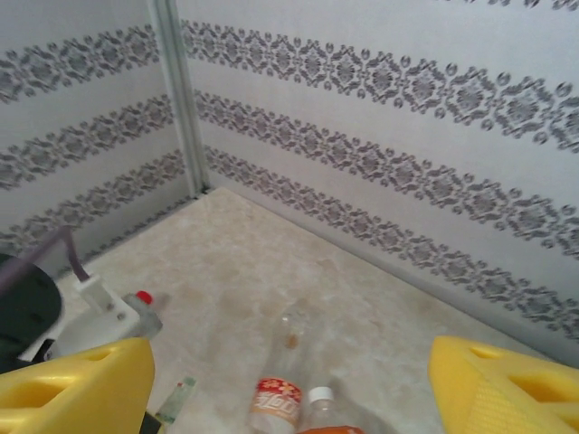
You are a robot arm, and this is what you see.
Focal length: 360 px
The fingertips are 41.4 cm off the table.
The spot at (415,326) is 0.0 cm above the table.
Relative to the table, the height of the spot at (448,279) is 4.0 cm.
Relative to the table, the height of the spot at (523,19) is 42.4 cm.
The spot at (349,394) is 0.0 cm above the table.
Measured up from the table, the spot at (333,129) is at 23.8 cm.
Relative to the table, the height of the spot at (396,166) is 21.1 cm.
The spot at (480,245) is 12.9 cm above the table.
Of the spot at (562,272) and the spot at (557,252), the spot at (557,252) is higher.
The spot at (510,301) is 5.0 cm above the table.
